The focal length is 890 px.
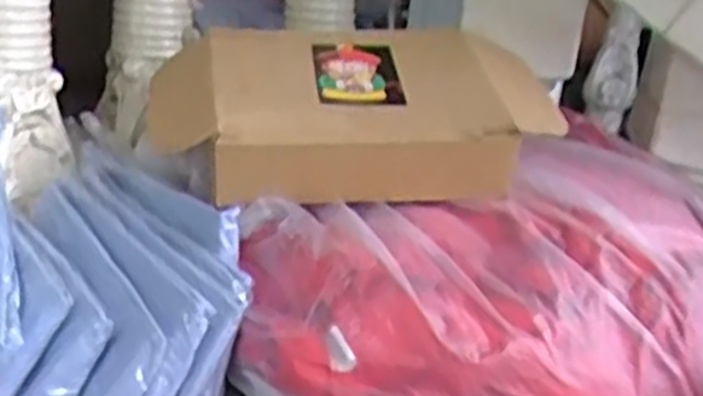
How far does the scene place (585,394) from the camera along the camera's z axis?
698 mm

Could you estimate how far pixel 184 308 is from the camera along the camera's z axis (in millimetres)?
676

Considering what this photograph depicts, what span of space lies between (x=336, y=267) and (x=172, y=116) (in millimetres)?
234

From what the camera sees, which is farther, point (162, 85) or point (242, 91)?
point (162, 85)

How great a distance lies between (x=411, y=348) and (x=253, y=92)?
26.2 cm

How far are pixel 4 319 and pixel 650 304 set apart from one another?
0.511 m

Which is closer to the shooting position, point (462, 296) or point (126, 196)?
point (462, 296)

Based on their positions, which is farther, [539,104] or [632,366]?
[539,104]

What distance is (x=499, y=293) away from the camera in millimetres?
709

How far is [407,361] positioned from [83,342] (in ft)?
0.786

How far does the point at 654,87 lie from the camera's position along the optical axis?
39.69 inches

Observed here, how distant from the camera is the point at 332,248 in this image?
2.355ft

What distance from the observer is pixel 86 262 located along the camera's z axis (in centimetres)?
73.4

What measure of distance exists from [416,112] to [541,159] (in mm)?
151

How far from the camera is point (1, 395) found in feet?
2.133

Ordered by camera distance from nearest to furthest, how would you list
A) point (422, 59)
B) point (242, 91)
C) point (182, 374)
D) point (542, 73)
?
point (182, 374), point (242, 91), point (422, 59), point (542, 73)

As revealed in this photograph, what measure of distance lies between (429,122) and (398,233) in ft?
0.340

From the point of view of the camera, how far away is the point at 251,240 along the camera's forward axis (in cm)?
75.4

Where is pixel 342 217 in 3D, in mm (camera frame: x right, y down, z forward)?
(-8, 17, 757)

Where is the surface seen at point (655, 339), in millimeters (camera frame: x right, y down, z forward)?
(258, 121, 745)

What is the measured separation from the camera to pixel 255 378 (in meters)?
0.708

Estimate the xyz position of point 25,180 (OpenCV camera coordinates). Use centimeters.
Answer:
(-31.3, -1.7, 86.6)

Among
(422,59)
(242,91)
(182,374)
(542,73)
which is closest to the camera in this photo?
(182,374)
